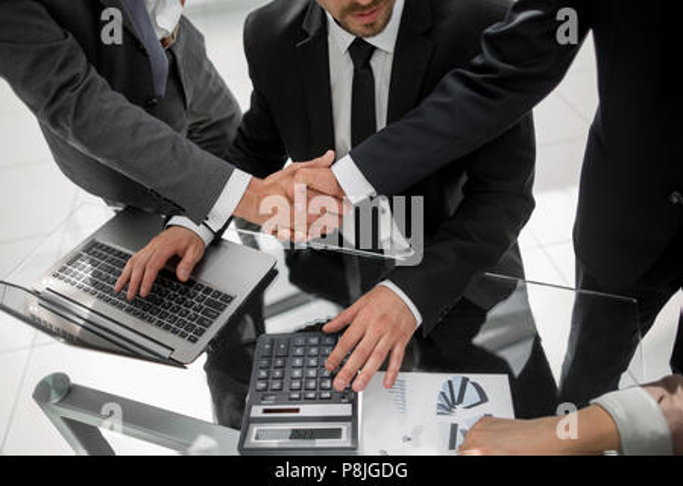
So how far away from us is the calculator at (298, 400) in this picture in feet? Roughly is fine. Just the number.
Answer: 4
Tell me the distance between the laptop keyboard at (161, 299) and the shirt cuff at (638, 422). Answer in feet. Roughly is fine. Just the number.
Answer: 2
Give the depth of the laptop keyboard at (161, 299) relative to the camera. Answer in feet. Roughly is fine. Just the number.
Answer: 4
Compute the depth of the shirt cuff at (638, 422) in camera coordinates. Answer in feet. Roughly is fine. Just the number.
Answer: 3
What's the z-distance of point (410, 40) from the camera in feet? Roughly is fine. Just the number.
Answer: 4
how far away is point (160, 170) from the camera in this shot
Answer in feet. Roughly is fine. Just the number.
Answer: 4
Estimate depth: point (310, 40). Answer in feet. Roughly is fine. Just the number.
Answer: 4
